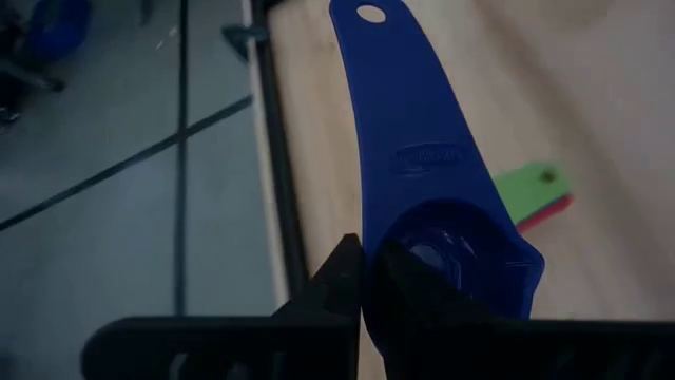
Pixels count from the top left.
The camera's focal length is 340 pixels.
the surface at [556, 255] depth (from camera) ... 26.0 cm
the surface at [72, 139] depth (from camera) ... 244.4 cm
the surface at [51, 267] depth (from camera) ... 201.8 cm
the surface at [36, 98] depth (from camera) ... 293.6 cm
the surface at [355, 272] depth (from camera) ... 7.7 cm
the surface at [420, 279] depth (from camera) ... 7.3 cm
